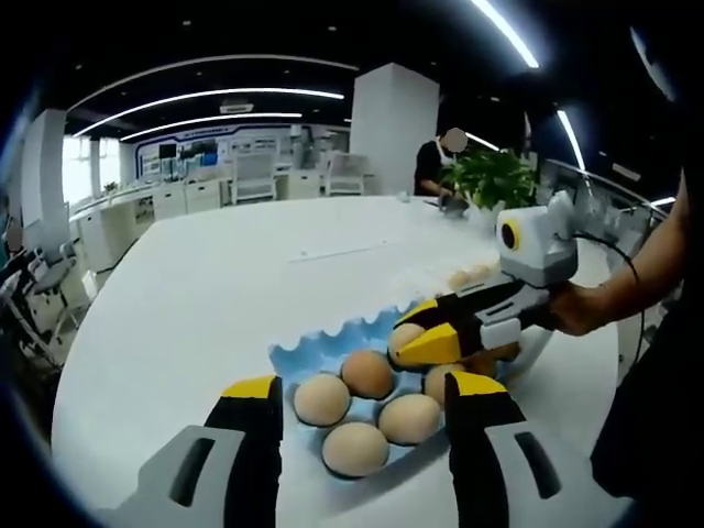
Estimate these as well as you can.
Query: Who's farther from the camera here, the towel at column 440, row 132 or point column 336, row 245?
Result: Not in the image
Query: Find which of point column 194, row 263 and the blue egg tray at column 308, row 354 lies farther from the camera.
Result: Point column 194, row 263
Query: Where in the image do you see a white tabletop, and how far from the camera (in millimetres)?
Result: column 220, row 297, 313 mm
